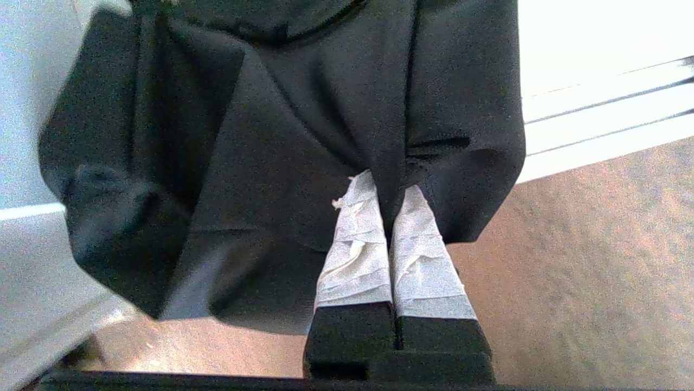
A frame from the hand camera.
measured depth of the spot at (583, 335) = 57.2 cm.
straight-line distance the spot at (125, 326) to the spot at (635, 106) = 75.9 cm.
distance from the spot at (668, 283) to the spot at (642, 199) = 14.2 cm.
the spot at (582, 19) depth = 47.7 cm.
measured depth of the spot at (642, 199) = 54.4 cm.
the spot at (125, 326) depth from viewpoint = 48.0 cm.
